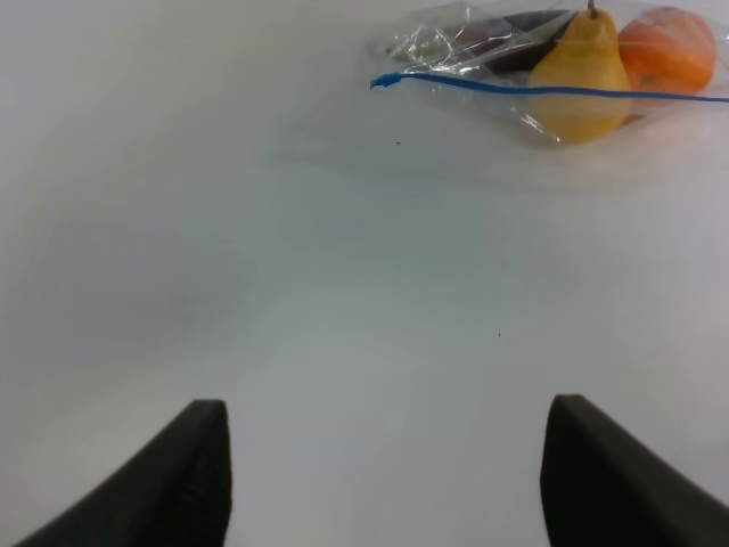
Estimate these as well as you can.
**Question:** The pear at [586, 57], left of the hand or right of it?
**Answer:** Hmm, right.

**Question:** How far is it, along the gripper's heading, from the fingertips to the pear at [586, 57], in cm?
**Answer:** Around 37.0 centimetres forward.

